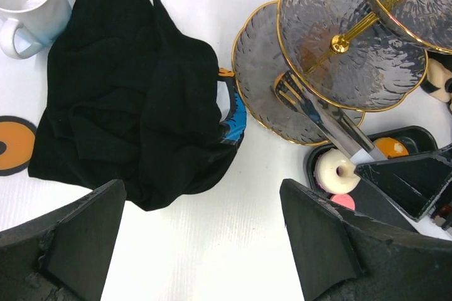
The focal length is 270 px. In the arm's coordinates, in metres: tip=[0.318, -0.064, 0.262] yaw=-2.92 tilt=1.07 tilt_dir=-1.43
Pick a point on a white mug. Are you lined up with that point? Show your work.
White mug: pixel (36, 17)
Where the gripper would land, going straight down: (180, 194)
Gap right in the picture ≈ -0.180 m
Gap up in the picture ≈ 0.211 m
Picture right, in the arm's axes = (cos(yaw), sin(yaw)) = (cos(-2.92), sin(-2.92)) = (-0.976, -0.220)
Picture up, in the arm's axes = (-sin(yaw), cos(yaw)) = (0.220, -0.976)
Move = gap right × picture right + gap up × picture up = -0.180 × (-0.976, -0.220) + 0.211 × (0.220, -0.976) = (0.222, -0.166) m
Goal = tip + move = (0.318, -0.064) + (0.222, -0.166) = (0.540, -0.230) m
Distance to move = √(0.222² + (-0.166)²) = 0.277 m
Lined up (within 0.02 m)? 0.277 ≥ 0.02, so no
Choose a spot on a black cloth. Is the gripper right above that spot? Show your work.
Black cloth: pixel (130, 128)
Where the gripper would land, going straight down: (180, 194)
Gap right in the picture ≈ -0.065 m
Gap up in the picture ≈ 0.082 m
Picture right, in the arm's axes = (cos(yaw), sin(yaw)) = (cos(-2.92), sin(-2.92)) = (-0.976, -0.220)
Picture up, in the arm's axes = (-sin(yaw), cos(yaw)) = (0.220, -0.976)
Move = gap right × picture right + gap up × picture up = -0.065 × (-0.976, -0.220) + 0.082 × (0.220, -0.976) = (0.081, -0.066) m
Goal = tip + move = (0.318, -0.064) + (0.081, -0.066) = (0.399, -0.130) m
Distance to move = √(0.081² + (-0.066)²) = 0.104 m
Lined up (within 0.02 m)? 0.104 ≥ 0.02, so no
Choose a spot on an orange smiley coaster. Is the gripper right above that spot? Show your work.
Orange smiley coaster: pixel (0, 140)
Where the gripper would land, going straight down: (180, 194)
Gap right in the picture ≈ -0.243 m
Gap up in the picture ≈ 0.073 m
Picture right, in the arm's axes = (cos(yaw), sin(yaw)) = (cos(-2.92), sin(-2.92)) = (-0.976, -0.220)
Picture up, in the arm's axes = (-sin(yaw), cos(yaw)) = (0.220, -0.976)
Move = gap right × picture right + gap up × picture up = -0.243 × (-0.976, -0.220) + 0.073 × (0.220, -0.976) = (0.253, -0.018) m
Goal = tip + move = (0.318, -0.064) + (0.253, -0.018) = (0.571, -0.082) m
Distance to move = √(0.253² + (-0.018)²) = 0.254 m
Lined up (within 0.02 m)? 0.254 ≥ 0.02, so no
